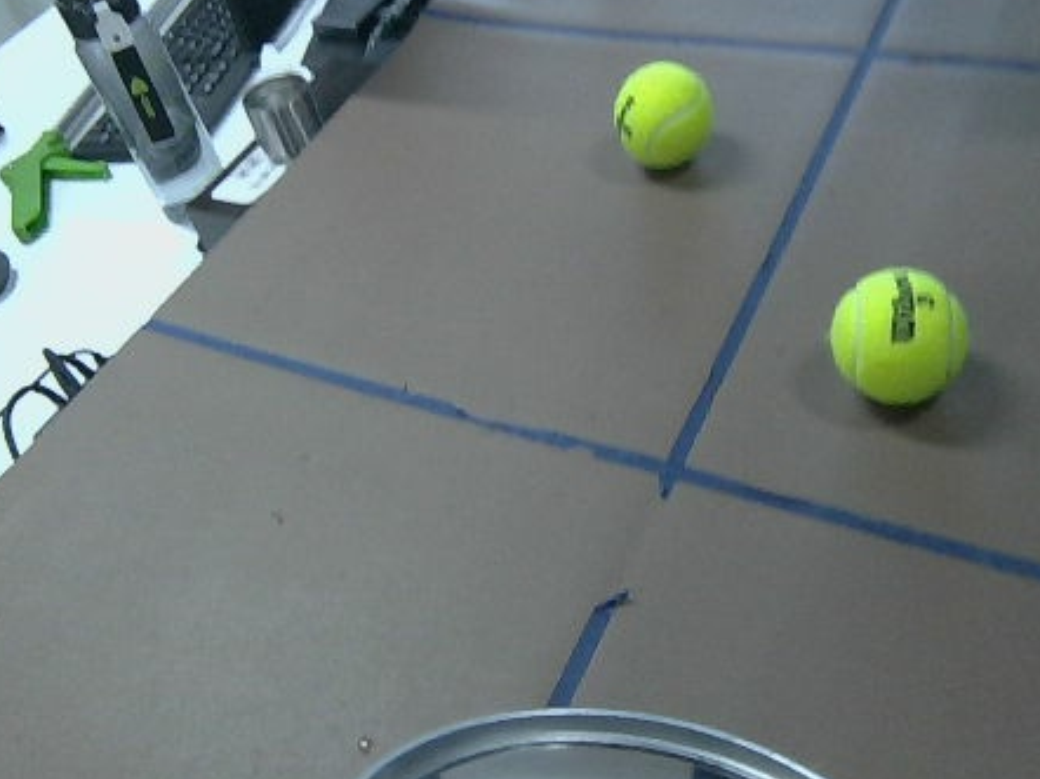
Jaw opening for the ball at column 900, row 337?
6.7 cm
